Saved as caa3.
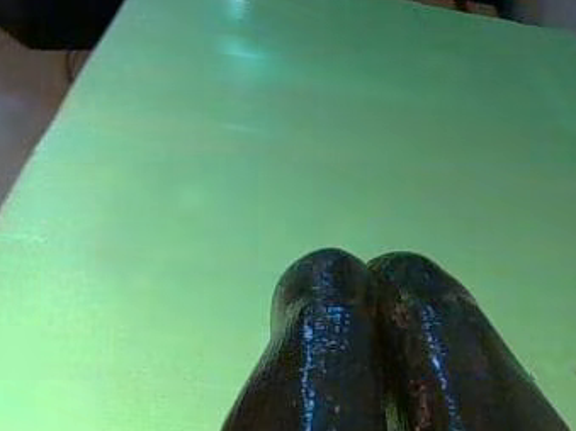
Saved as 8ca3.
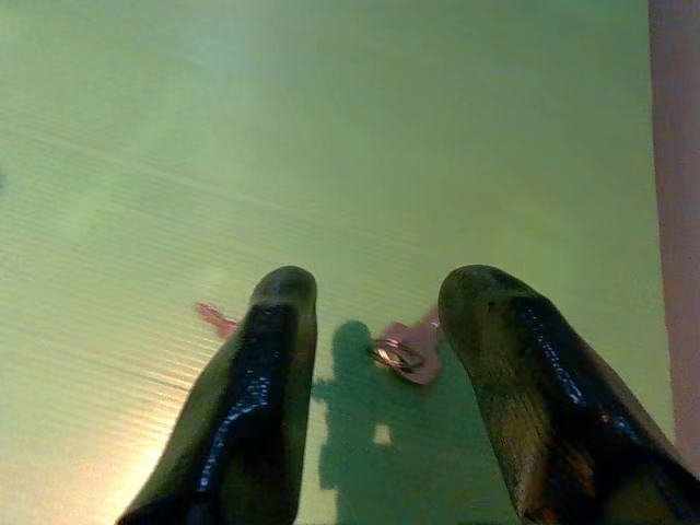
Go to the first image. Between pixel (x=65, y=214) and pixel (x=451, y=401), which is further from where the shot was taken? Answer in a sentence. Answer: Between pixel (x=65, y=214) and pixel (x=451, y=401), the one that lies farther from the camera is pixel (x=65, y=214).
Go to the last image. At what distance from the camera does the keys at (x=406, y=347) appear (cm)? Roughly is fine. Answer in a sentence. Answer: From where the picture was taken, the keys at (x=406, y=347) is about 16 centimeters away.
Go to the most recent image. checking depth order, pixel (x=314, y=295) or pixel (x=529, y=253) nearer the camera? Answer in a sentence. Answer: Of pixel (x=314, y=295) and pixel (x=529, y=253), the lower depth value goes to pixel (x=314, y=295).
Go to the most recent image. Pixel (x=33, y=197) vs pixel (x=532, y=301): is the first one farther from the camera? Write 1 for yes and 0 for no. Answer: 1
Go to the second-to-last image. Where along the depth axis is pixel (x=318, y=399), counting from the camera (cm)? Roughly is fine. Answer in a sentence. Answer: The distance between the lens and pixel (x=318, y=399) is 6 centimeters.
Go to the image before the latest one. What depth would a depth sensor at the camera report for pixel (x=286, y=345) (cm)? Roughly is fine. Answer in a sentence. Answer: From where the picture was taken, pixel (x=286, y=345) is about 7 centimeters away.
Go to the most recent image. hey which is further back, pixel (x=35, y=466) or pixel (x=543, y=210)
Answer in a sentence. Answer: Of pixel (x=35, y=466) and pixel (x=543, y=210), the one with the larger depth is pixel (x=543, y=210).
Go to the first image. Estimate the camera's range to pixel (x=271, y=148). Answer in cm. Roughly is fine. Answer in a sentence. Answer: Measured from the camera, pixel (x=271, y=148) is 47 centimeters away.
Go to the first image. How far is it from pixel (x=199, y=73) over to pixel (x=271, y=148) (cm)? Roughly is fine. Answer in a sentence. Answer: The distance of pixel (x=199, y=73) from pixel (x=271, y=148) is about 11 centimeters.
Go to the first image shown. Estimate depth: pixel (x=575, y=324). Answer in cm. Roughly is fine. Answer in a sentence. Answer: The z-distance from the camera to pixel (x=575, y=324) is 37 centimeters.
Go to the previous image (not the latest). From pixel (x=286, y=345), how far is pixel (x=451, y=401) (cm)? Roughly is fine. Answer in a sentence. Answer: The vector from pixel (x=286, y=345) to pixel (x=451, y=401) has a length of 2 centimeters.
